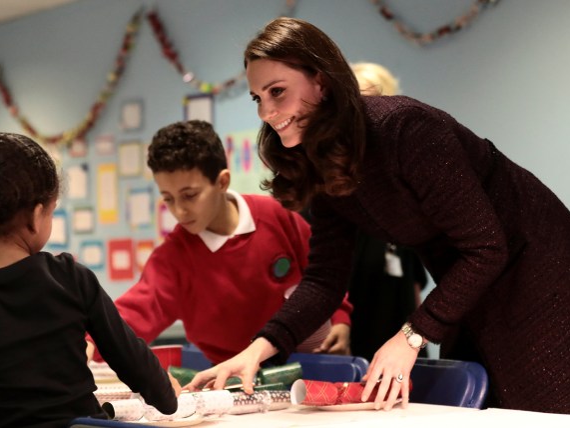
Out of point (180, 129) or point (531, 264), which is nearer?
point (531, 264)

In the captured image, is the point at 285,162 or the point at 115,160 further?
the point at 115,160

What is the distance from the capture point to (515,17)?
14.3 feet

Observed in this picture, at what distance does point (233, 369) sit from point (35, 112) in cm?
579

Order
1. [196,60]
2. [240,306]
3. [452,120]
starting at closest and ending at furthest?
[452,120] → [240,306] → [196,60]

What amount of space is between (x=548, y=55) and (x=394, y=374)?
2.76m

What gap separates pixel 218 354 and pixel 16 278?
3.86ft

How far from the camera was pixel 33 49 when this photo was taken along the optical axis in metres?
7.35

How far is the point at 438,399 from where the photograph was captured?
82.2 inches

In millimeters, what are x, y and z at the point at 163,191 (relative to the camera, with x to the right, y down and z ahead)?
(-324, -60, 2660)

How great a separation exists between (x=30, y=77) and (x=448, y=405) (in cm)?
598

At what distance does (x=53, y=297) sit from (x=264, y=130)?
705 mm

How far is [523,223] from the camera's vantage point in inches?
78.5

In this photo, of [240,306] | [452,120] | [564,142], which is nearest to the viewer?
[452,120]

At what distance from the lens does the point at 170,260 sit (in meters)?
2.57

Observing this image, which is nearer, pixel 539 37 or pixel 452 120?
pixel 452 120

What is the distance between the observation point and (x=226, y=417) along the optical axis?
1806 millimetres

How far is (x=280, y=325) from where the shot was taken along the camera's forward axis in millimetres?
2120

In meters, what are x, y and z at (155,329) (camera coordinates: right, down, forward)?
(-0.33, 0.29, 2.51)

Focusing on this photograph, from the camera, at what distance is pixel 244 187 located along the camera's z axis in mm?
5702

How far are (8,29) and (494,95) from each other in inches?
174

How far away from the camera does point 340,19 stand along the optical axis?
16.9 ft

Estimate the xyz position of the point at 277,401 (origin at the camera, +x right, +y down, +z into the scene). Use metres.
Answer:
(-0.02, 0.36, 1.91)
